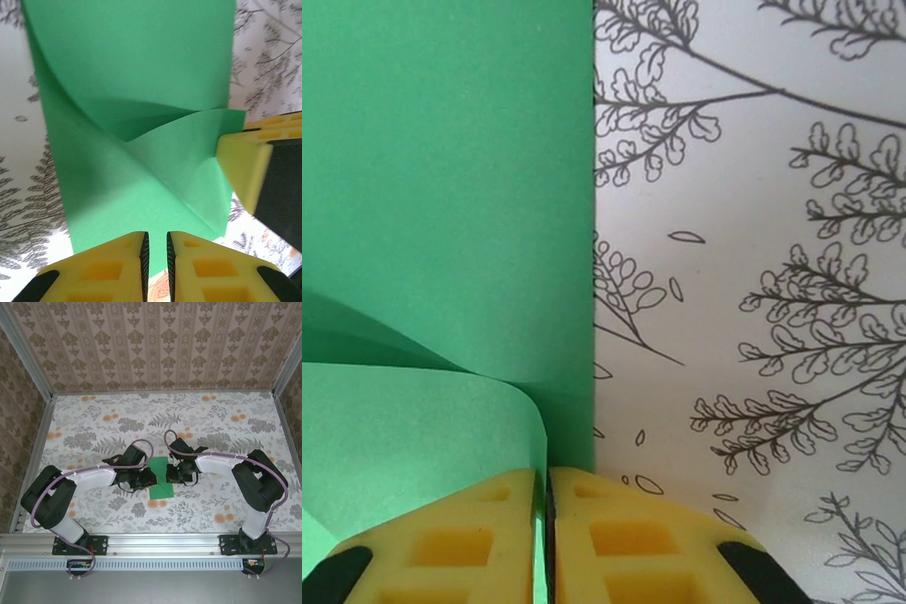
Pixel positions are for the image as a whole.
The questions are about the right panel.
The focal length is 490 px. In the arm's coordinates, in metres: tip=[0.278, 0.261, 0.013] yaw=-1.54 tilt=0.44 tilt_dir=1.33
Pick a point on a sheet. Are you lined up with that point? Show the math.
Sheet: at (381, 188)
Going straight down, the gripper lands at: (547, 480)
Offset right in the picture ≈ -0.030 m
Offset up in the picture ≈ 0.055 m
Picture right, in the arm's axes = (cos(yaw), sin(yaw)) = (cos(-1.54), sin(-1.54)) = (0.031, -1.000)
Picture up, in the arm's axes = (-sin(yaw), cos(yaw)) = (1.000, 0.031)
Move = offset right × picture right + offset up × picture up = -0.030 × (0.031, -1.000) + 0.055 × (1.000, 0.031) = (0.054, 0.032) m
Target = tip + move = (0.278, 0.261) + (0.054, 0.032) = (0.332, 0.293) m
Distance to move = √(0.054² + 0.032²) = 0.063 m
Lined up (within 0.02 m)? 0.063 ≥ 0.02, so no
